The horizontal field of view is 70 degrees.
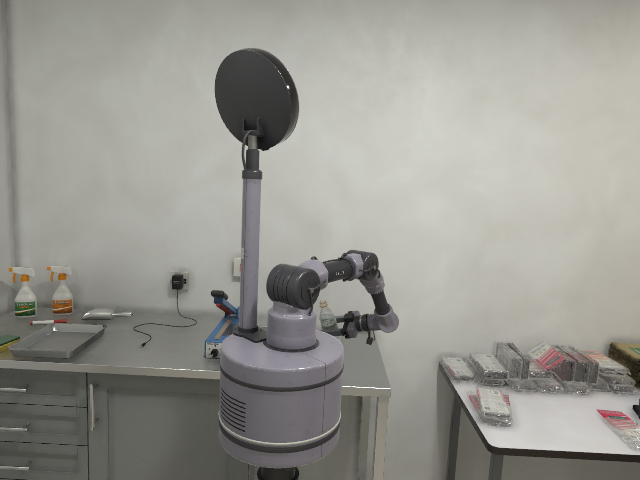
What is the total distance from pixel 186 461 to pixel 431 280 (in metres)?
1.267

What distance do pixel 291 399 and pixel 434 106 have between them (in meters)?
1.463

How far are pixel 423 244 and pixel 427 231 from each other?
6.3 cm

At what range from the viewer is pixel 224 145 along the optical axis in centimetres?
208.3

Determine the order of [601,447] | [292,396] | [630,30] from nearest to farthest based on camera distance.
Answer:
[292,396] → [601,447] → [630,30]

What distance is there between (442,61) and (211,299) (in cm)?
150.2

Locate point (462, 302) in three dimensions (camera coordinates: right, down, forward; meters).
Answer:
(0.666, 0.292, 2.154)

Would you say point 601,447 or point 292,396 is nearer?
point 292,396

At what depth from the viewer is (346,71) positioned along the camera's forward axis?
2033mm

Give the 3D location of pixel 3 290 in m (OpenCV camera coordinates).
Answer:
(-1.442, 0.230, 2.099)

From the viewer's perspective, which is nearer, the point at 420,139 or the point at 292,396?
the point at 292,396

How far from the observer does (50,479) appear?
1671mm

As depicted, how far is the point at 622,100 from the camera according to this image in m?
2.027

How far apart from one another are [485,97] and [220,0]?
123.6cm

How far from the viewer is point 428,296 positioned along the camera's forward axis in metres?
2.154

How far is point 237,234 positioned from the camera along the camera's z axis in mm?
2133

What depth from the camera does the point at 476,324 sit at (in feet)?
7.108

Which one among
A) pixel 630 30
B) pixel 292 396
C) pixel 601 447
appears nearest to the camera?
pixel 292 396

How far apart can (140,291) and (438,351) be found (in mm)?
1439

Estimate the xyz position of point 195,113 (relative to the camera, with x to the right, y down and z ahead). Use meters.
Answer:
(-0.559, -0.568, 2.067)

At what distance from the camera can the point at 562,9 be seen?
1984 mm

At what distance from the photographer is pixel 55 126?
2.085 meters
